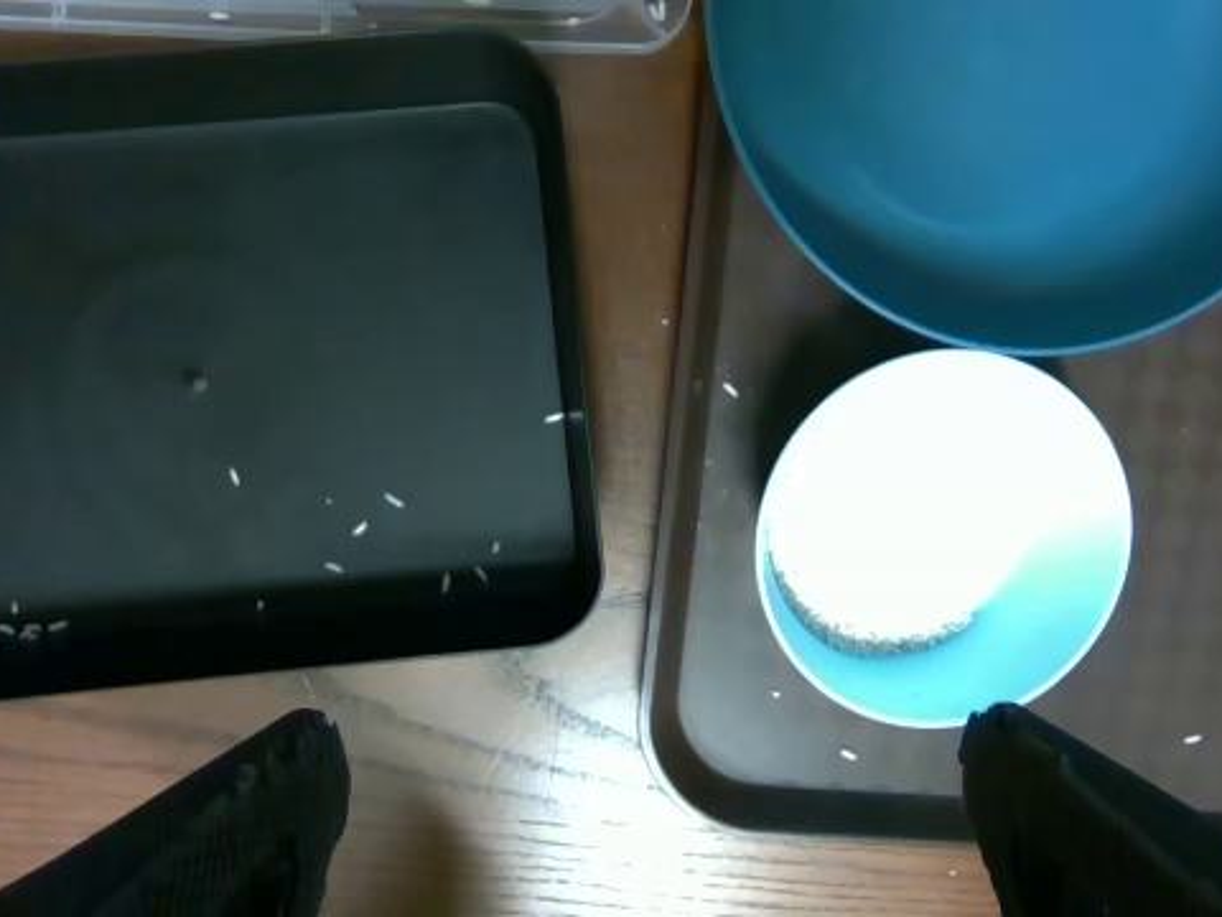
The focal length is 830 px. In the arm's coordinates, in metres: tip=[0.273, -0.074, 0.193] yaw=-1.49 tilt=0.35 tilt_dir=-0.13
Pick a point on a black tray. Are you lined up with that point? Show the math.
Black tray: pixel (202, 263)
Going straight down, the gripper lands at: (602, 495)
Gap right in the image ≈ -0.135 m
Gap up in the image ≈ 0.078 m
Image right, in the arm's axes = (cos(yaw), sin(yaw)) = (cos(-1.49), sin(-1.49)) = (0.081, -0.997)
Image up, in the arm's axes = (-sin(yaw), cos(yaw)) = (0.997, 0.081)
Move = gap right × image right + gap up × image up = -0.135 × (0.081, -0.997) + 0.078 × (0.997, 0.081) = (0.067, 0.141) m
Target = tip + move = (0.273, -0.074) + (0.067, 0.141) = (0.340, 0.067) m
Length of the move = √(0.067² + 0.141²) = 0.156 m
Lined up (within 0.02 m)? 0.156 ≥ 0.02, so no
